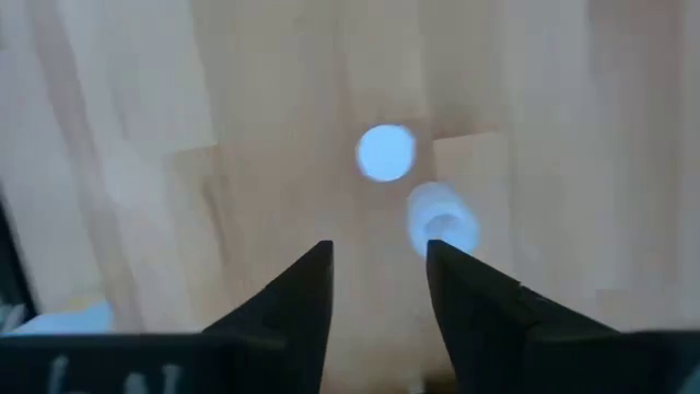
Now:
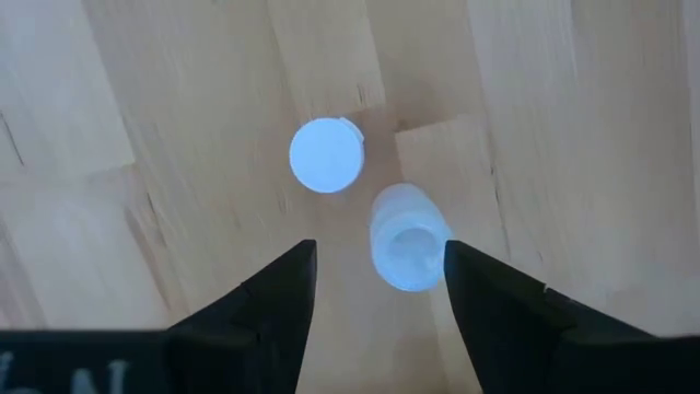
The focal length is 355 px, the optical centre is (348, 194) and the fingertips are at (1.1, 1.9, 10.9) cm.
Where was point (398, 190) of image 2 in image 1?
[430, 187]
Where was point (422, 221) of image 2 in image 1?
[453, 210]
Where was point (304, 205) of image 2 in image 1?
[355, 192]
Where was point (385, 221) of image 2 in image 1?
[421, 209]
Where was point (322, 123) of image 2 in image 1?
[385, 128]
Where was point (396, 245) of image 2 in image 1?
[430, 228]
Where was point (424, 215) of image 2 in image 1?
[454, 205]
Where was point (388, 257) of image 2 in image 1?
[424, 235]
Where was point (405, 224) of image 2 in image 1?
[439, 211]
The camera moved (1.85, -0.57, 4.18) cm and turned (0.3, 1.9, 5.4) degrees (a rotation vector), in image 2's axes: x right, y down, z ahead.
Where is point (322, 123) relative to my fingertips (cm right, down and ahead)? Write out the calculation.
Same point in image 1: (385, 128)
Lens distortion: small
Without the rotation = (385, 128) rotated by (-0.3, -1.9, -5.4) degrees = (367, 127)
Parallax in x = 367 − 322 = 45 px
Pixels from centre = 367 − 348 = 19 px
Depth = (focal length × move right − pixels from centre × move ahead) ÷ parallax = (355 × 1.85 − 19 × 4.18) ÷ 45 = (656.75 − 79.42) ÷ 45 = 577.33 ÷ 45 = 12.8 cm
Right of the camera = (x − centre x) × depth ÷ focal length = (322 − 348) × 12.8 ÷ 355 = -0.9 cm
Down from the camera = (y − centre y) × depth ÷ focal length = (123 − 194) × 12.8 ÷ 355 = -2.6 cm
Offset = (right, down, depth) − fingertips = (-0.9, -2.6, 12.8) − (1.1, 1.9, 10.9) = (-2.0, -4.5, 1.9) cm
Between the fingers? no
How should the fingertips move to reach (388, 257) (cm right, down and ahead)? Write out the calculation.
Same point in image 1: (424, 235)
Lens distortion: small
Without the rotation = (424, 235) rotated by (-0.3, -1.9, -5.4) degrees = (415, 230)
Parallax in x = 415 − 388 = 27 px
Pixels from centre = 415 − 348 = 67 px
Depth = (focal length × move right − pixels from centre × move ahead) ÷ parallax = (355 × 1.85 − 67 × 4.18) ÷ 27 = (656.75 − 280.06) ÷ 27 = 376.69 ÷ 27 = 14.0 cm
Right of the camera = (x − centre x) × depth ÷ focal length = (388 − 348) × 14.0 ÷ 355 = 1.6 cm
Down from the camera = (y − centre y) × depth ÷ focal length = (257 − 194) × 14.0 ÷ 355 = 2.5 cm
Offset = (right, down, depth) − fingertips = (1.6, 2.5, 14.0) − (1.1, 1.9, 10.9) = (0.5, 0.6, 3.1) cm
Between the fingers? no
